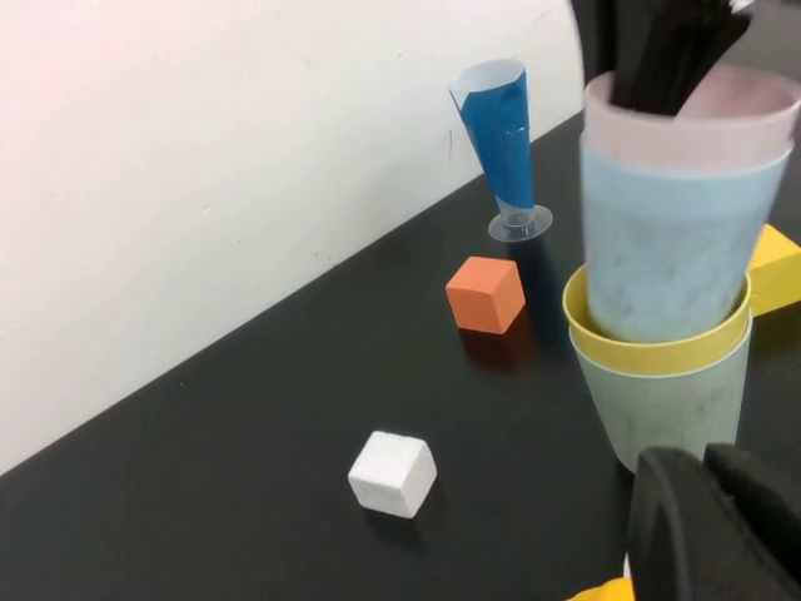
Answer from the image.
The dark-blue cone cup at pixel (502,130) is how far from the orange cube at pixel (487,293)?

129 millimeters

The orange cube: how wide?

54 millimeters

